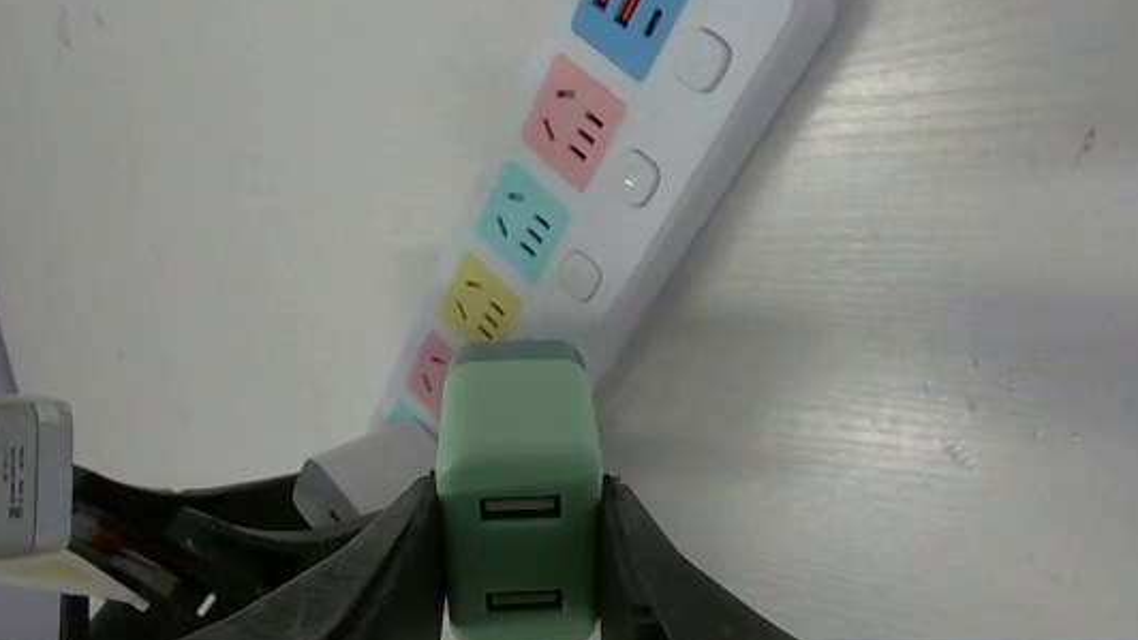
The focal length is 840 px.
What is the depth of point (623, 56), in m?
0.262
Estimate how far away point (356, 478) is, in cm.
33.4
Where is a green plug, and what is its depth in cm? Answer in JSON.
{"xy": [520, 444], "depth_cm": 13.2}
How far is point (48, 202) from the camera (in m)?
0.607
